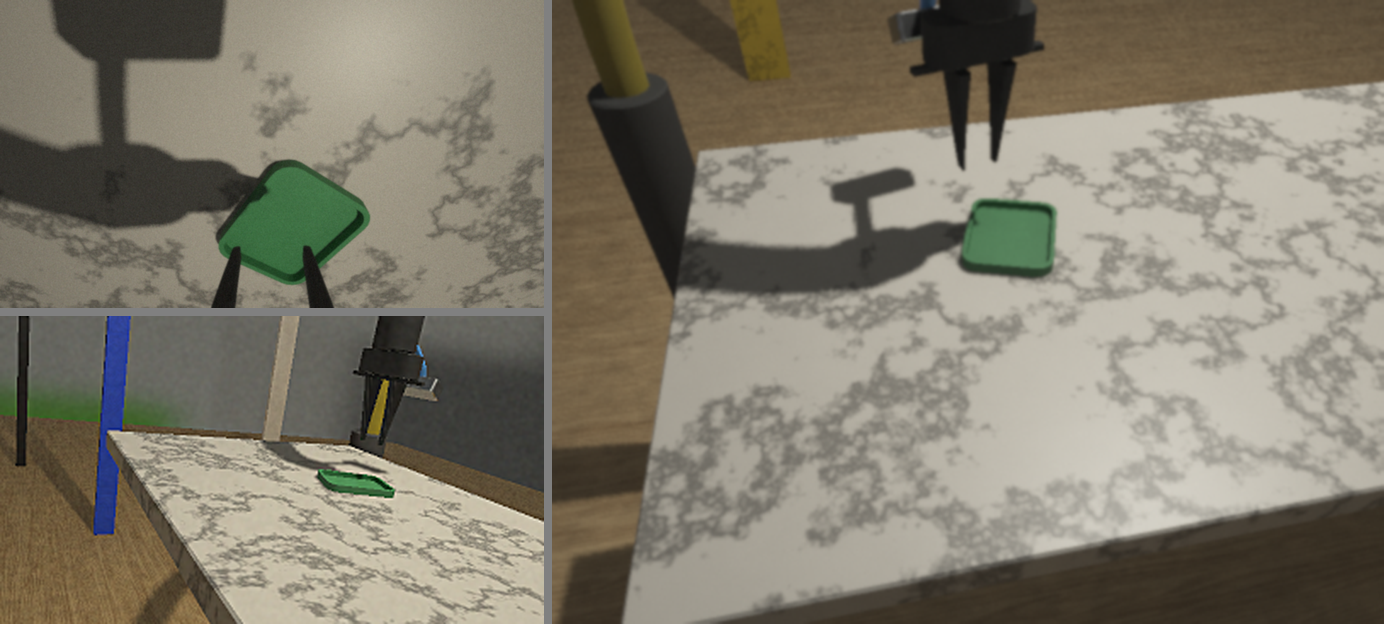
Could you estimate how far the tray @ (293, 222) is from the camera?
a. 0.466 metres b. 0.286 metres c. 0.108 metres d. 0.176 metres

d.

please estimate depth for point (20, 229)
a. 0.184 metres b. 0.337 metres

a.

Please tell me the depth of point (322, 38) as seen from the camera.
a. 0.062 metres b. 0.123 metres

b.

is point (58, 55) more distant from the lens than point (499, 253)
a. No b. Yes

a.

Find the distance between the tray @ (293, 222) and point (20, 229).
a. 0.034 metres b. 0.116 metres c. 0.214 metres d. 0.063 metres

c.

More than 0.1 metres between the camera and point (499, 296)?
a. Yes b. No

a.

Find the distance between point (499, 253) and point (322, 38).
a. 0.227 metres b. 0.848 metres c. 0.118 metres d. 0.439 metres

a.

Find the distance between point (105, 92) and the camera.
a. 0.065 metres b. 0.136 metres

b.

